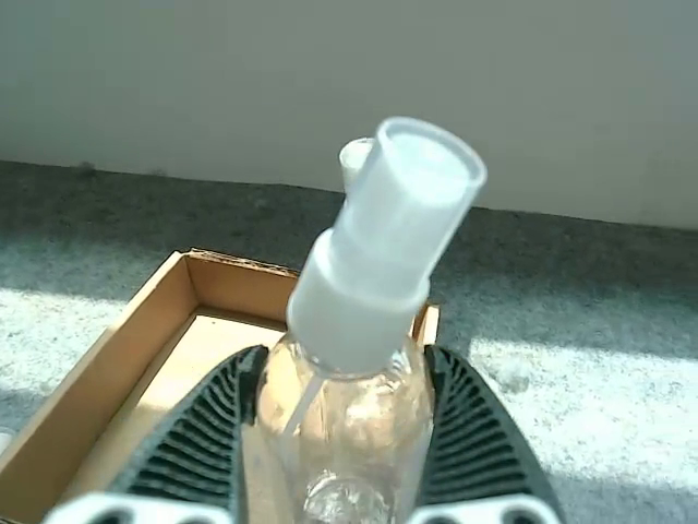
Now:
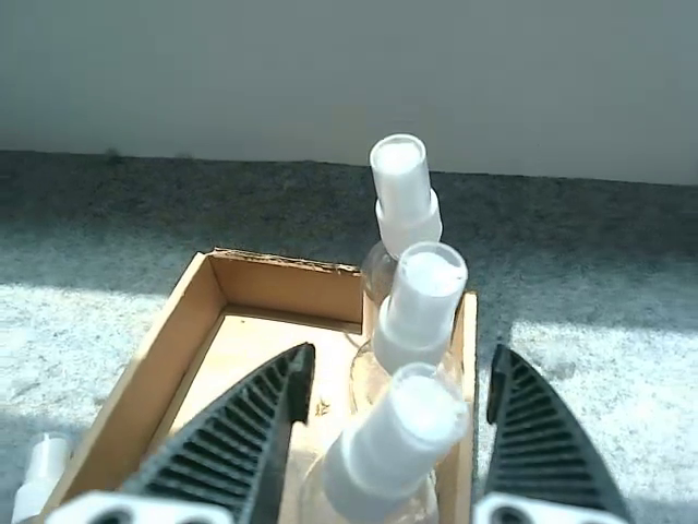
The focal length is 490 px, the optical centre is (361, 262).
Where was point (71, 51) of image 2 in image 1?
[54, 65]
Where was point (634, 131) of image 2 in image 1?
[585, 170]
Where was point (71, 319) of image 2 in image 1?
[28, 320]
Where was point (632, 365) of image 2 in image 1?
[581, 381]
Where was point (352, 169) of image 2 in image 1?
[322, 193]
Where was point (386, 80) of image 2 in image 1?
[358, 110]
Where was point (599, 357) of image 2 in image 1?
[551, 373]
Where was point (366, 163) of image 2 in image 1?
[337, 188]
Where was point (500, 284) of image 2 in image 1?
[460, 303]
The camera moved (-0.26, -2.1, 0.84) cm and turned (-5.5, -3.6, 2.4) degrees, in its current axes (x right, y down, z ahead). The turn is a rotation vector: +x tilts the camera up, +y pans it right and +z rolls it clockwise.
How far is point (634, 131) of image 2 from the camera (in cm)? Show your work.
In image 1: (585, 170)
Lens distortion: small
Corrected for the turn = (585, 170) rotated by (5.5, 3.6, -2.4) degrees = (624, 106)
Parallax in y = 106 − 131 = -25 px
Pixels from centre = 106 − 262 = -156 px
Depth = (focal length × move down − pixels from centre × move ahead) / parallax = (490 × (-2.1) − (-156) × 0.84) / (-25) = (-1029 − (-131.04)) / (-25) = -897.96 / (-25) = 35.9 cm
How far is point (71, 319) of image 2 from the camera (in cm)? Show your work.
In image 1: (28, 320)
Lens distortion: small
Corrected for the turn = (28, 320) rotated by (5.5, 3.6, -2.4) degrees = (75, 284)
Parallax in y = 284 − 319 = -35 px
Pixels from centre = 284 − 262 = 22 px
Depth = (focal length × move down − pixels from centre × move ahead) / parallax = (490 × (-2.1) − 22 × 0.84) / (-35) = (-1029 − 18.48) / (-35) = -1047.48 / (-35) = 29.9 cm
